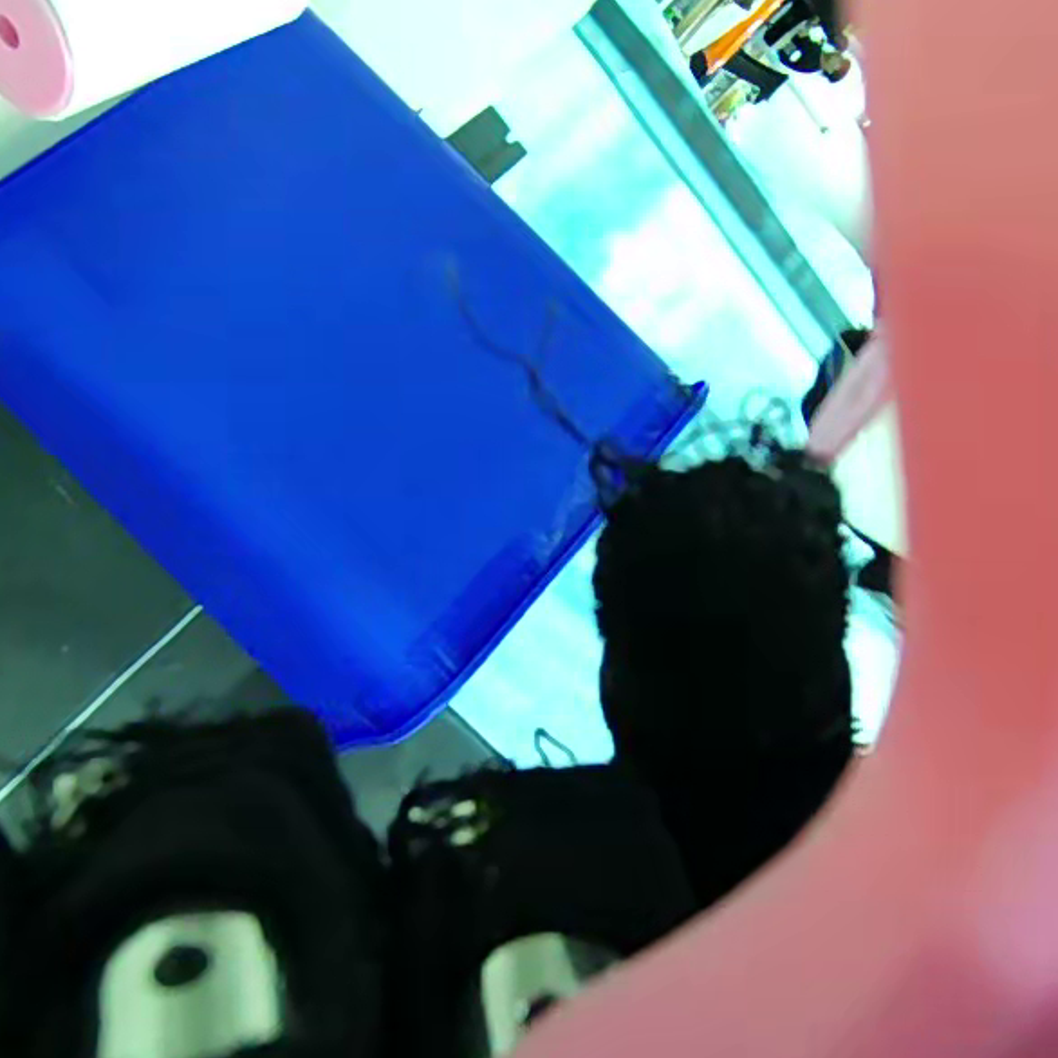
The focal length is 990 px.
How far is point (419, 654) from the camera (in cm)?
39.5
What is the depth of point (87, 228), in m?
0.36
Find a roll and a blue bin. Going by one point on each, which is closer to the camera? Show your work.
Roll: pixel (74, 38), depth ≈ 24.9 cm
Blue bin: pixel (250, 273), depth ≈ 38.8 cm
Depths: 24.9 < 38.8
Closer: roll
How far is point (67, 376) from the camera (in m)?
0.37
